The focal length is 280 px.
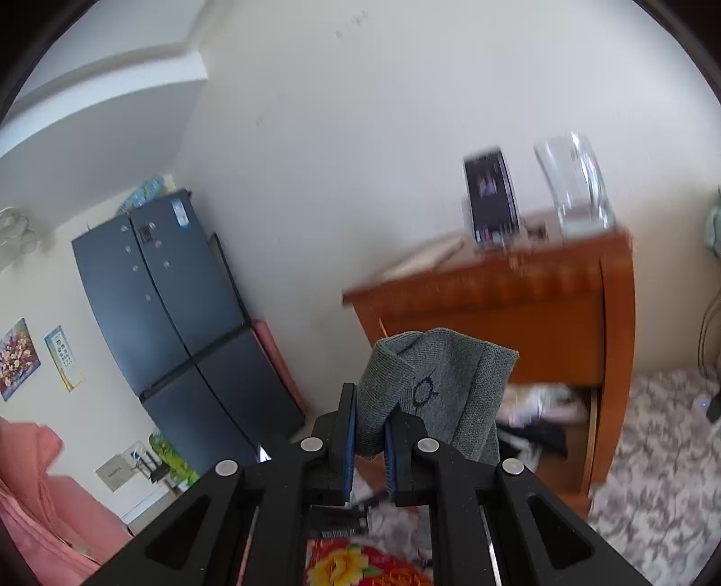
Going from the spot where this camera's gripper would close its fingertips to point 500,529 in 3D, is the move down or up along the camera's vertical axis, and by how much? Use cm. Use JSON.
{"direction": "down", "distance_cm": 1.9}

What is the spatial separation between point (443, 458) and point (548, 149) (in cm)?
35.9

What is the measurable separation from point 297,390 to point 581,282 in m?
1.875

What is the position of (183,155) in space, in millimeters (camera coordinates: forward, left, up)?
(1421, 1323, 1170)

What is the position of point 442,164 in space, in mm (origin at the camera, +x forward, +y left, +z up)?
(650, -209, 416)

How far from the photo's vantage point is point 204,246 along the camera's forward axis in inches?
55.68

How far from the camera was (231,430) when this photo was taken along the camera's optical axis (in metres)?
1.415

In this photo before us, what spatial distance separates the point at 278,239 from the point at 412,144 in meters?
0.780

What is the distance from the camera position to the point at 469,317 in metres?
0.408

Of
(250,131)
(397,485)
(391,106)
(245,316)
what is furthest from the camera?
(245,316)

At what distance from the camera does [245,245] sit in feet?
4.595

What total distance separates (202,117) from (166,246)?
2.730 feet

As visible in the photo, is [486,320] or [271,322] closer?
[486,320]

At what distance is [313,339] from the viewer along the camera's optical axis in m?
1.433

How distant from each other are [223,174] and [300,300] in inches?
33.56

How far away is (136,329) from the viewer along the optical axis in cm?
109.1

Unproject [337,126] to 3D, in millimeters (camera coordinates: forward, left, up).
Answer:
(761, 95, 638)

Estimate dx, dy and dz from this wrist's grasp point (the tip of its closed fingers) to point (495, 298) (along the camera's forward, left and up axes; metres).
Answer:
(0.233, -0.185, 0.063)

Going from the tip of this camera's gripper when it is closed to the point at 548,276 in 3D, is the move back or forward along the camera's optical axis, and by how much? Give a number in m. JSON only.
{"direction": "forward", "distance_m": 0.168}

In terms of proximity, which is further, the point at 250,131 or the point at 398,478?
the point at 250,131

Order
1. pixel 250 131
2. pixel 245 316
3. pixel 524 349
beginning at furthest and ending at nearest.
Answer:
pixel 245 316 → pixel 250 131 → pixel 524 349

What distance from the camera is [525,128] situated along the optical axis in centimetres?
46.7

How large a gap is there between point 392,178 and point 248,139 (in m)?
0.798

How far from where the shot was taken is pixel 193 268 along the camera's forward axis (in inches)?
53.42

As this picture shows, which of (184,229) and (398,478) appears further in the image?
(184,229)

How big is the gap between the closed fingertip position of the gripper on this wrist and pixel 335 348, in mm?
1246

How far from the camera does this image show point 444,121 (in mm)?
578
